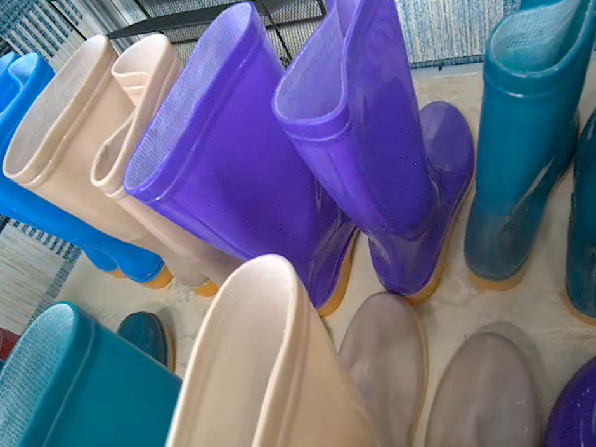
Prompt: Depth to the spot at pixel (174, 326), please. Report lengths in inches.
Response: 22 in

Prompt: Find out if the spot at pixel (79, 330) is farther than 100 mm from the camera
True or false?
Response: true

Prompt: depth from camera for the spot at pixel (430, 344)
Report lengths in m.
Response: 0.43 m

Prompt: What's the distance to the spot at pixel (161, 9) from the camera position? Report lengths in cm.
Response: 74 cm

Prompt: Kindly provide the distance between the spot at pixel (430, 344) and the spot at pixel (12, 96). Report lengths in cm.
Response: 51 cm

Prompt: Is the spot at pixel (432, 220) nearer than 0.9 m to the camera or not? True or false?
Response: true

